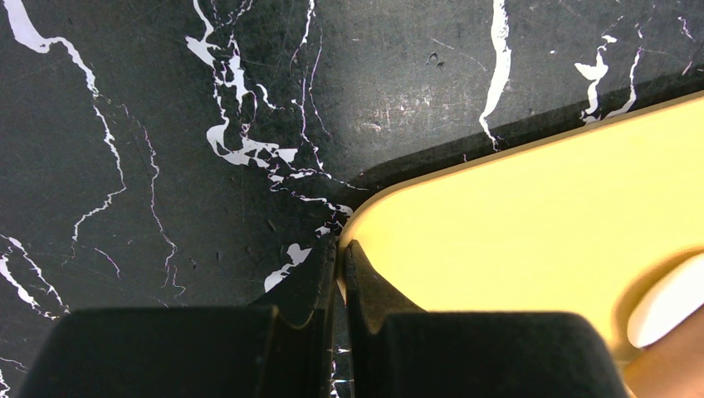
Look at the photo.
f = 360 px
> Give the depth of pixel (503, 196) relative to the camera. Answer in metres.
Pixel (503, 196) is at a depth of 0.148 metres.
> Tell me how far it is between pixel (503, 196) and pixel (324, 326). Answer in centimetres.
The real-world distance between pixel (503, 196) and pixel (324, 326) is approximately 10.6 centimetres.
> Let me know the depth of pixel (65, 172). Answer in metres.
The distance between the lens and pixel (65, 172) is 0.123 metres.
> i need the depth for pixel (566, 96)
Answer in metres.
The range from the camera to pixel (566, 96) is 0.133 metres.
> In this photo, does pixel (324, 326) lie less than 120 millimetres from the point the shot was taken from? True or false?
True.
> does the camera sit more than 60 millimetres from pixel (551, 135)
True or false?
True.
